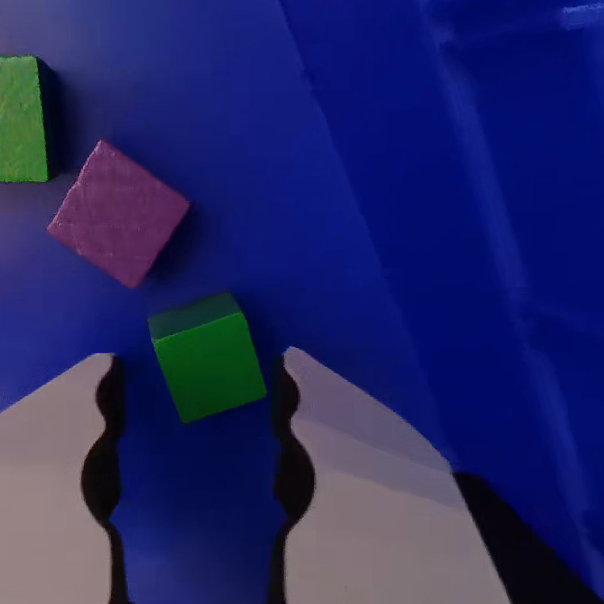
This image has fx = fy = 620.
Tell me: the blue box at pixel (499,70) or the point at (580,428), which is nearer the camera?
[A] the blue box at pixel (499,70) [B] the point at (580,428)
[A]

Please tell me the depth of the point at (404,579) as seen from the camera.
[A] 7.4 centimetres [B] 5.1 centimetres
[A]

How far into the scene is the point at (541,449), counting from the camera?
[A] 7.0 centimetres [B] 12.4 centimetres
[B]

